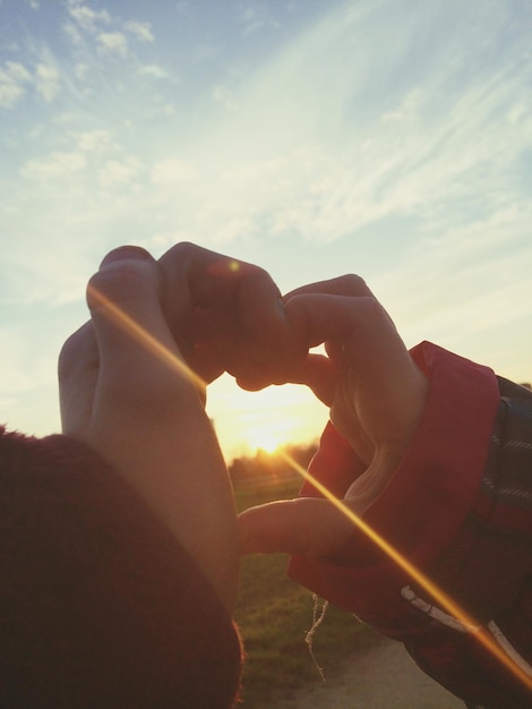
Input: From end to end, how long is the jacket cuff? Report lengths in meters. No need to be exact. Digits only.
Output: 0.13
Input: Distance of the jacket cuff from the lens? Report lengths in meters. No need to be exact. Digits only.
Output: 0.43
